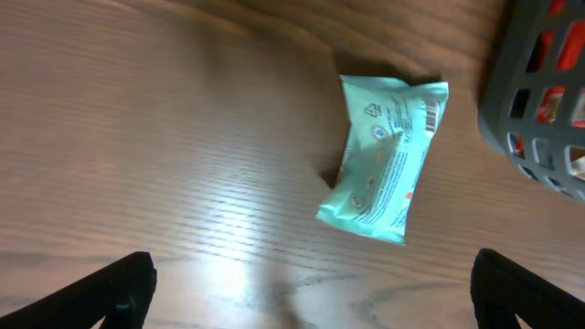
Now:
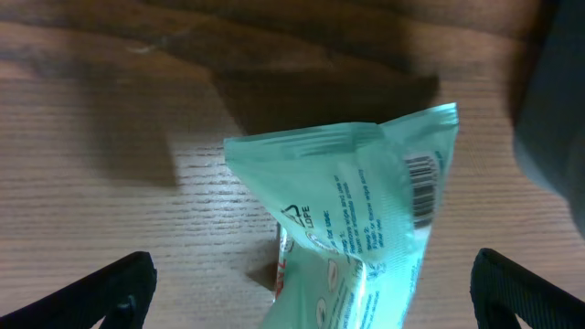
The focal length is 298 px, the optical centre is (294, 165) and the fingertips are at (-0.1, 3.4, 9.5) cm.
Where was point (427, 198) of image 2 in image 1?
[432, 118]
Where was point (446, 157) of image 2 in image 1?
[441, 106]
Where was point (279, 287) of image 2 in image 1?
[338, 182]
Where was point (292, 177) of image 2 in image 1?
[373, 94]
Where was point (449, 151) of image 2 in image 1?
[442, 103]
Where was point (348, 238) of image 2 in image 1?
[397, 120]
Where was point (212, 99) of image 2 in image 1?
[330, 63]
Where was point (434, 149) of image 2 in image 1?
[437, 99]
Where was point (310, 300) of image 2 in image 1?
[362, 177]
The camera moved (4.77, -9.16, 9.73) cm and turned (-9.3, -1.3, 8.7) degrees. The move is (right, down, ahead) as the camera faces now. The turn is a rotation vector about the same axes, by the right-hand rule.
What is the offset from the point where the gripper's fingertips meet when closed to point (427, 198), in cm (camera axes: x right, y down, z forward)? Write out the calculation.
In image 1: (432, 118)
Lens distortion: small
Without the rotation = (432, 118) rotated by (9.3, 1.3, -8.7) degrees = (434, 44)
Disparity in y = 44 - 198 = -154 px
Pixels from centre = 44 - 165 = -121 px
Depth = (focal length * move down - pixels from centre * move ahead) / disparity = (298 * (-9.16) - (-121) * 9.73) / (-154) = (-2729.68 - (-1177.33)) / (-154) = -1552.35 / (-154) = 10.1 cm
Right of the camera = (x - centre x) * depth / focal length = (427 - 294) * 10.1 / 298 = 4.5 cm
Down from the camera = (y - centre y) * depth / focal length = (198 - 165) * 10.1 / 298 = 1.1 cm
From the fingertips = (right, down, depth) - fingertips = (4.5, 1.1, 10.1) - (-0.1, 3.4, 9.5) = (4.6, -2.3, 0.6) cm
Between the fingers? no
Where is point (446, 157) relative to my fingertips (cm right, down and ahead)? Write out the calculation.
In image 1: (441, 106)
Lens distortion: small
Without the rotation = (441, 106) rotated by (9.3, 1.3, -8.7) degrees = (443, 29)
Disparity in y = 29 - 157 = -128 px
Pixels from centre = 29 - 165 = -136 px
Depth = (focal length * move down - pixels from centre * move ahead) / disparity = (298 * (-9.16) - (-136) * 9.73) / (-128) = (-2729.68 - (-1323.28)) / (-128) = -1406.4 / (-128) = 11.0 cm
Right of the camera = (x - centre x) * depth / focal length = (446 - 294) * 11.0 / 298 = 5.6 cm
Down from the camera = (y - centre y) * depth / focal length = (157 - 165) * 11.0 / 298 = -0.3 cm
From the fingertips = (right, down, depth) - fingertips = (5.6, -0.3, 11.0) - (-0.1, 3.4, 9.5) = (5.7, -3.7, 1.5) cm
Between the fingers? no
